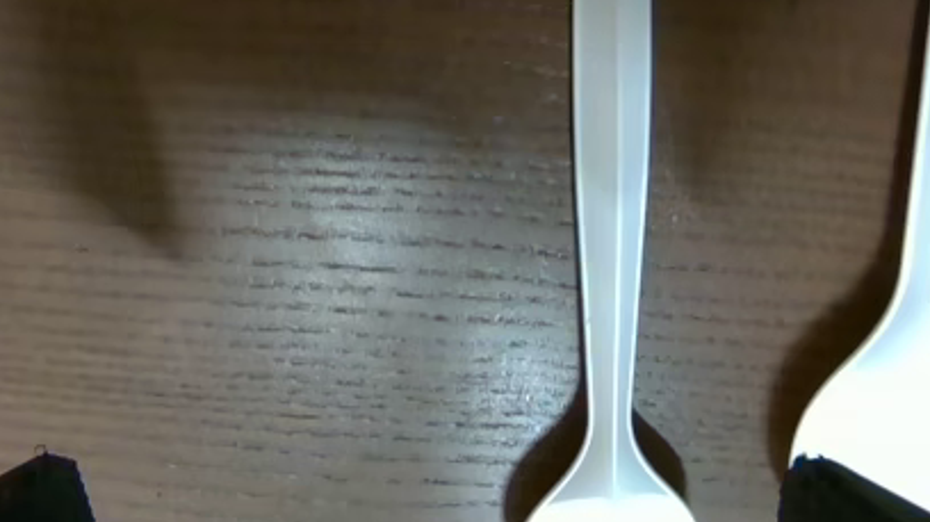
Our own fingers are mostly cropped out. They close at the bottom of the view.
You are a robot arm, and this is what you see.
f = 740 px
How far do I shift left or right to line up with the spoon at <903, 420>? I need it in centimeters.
Right: 8.9 cm
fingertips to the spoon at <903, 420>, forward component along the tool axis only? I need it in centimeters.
3.5 cm
